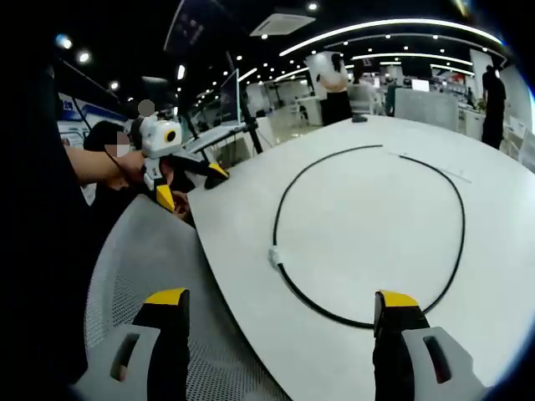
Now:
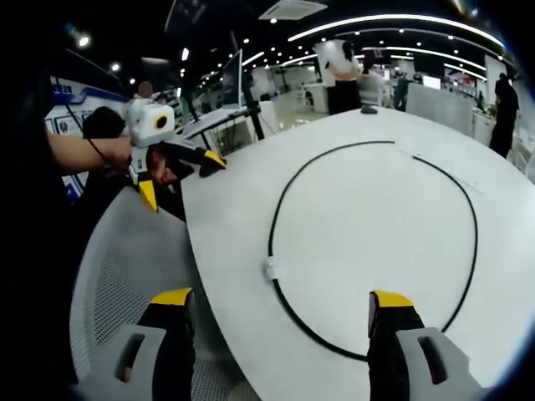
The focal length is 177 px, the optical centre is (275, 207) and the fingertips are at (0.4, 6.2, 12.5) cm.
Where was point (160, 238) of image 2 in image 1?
[173, 242]
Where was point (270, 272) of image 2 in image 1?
[275, 258]
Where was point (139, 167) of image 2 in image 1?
[154, 174]
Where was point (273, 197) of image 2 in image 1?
[274, 203]
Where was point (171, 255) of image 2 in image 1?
[184, 256]
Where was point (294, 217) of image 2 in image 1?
[295, 219]
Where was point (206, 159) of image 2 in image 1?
[210, 170]
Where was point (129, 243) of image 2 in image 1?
[143, 246]
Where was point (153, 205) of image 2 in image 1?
[171, 205]
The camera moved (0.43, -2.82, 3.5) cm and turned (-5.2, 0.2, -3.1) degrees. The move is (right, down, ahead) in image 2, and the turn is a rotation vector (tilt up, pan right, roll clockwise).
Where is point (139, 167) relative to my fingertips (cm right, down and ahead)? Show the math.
Match in image 1: (154, 174)
Lens distortion: too large to triangulate
Estimated depth ≈ 21.3 cm
Right of the camera ≈ -21.4 cm
Down from the camera ≈ -6.4 cm
Offset = (right, down, depth) - fingertips = (-21.4, -6.4, 21.3) - (0.4, 6.2, 12.5) = (-21.8, -12.6, 8.8) cm
Would closing now pinch that exact spot? no
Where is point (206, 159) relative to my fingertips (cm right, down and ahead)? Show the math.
Match in image 1: (210, 170)
Lens distortion: too large to triangulate
Estimated depth ≈ 30.3 cm
Right of the camera ≈ -12.9 cm
Down from the camera ≈ -9.0 cm
Offset = (right, down, depth) - fingertips = (-12.9, -9.0, 30.3) - (0.4, 6.2, 12.5) = (-13.3, -15.2, 17.8) cm
Would closing now pinch that exact spot? no
